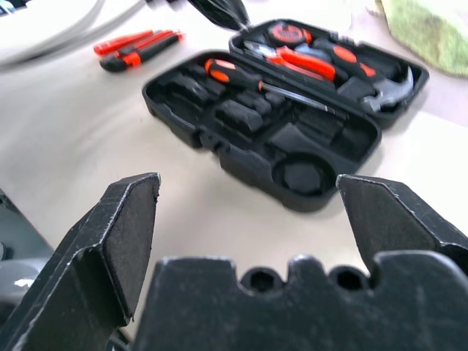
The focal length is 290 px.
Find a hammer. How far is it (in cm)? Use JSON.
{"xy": [392, 91], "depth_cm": 33.3}
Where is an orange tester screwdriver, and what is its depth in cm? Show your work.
Location: (228, 73)
Opposite edges: (205, 64), (328, 111)
Apparent span = √((328 - 205)² + (111 - 64)²) = 132 px
True span ≈ 16.5 cm
Depth = focal length · true span / apparent span = 290 · 16.5 / 132 = 36.2 cm
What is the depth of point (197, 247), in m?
0.22
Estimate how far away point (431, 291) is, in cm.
4.8
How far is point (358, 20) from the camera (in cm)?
49.3
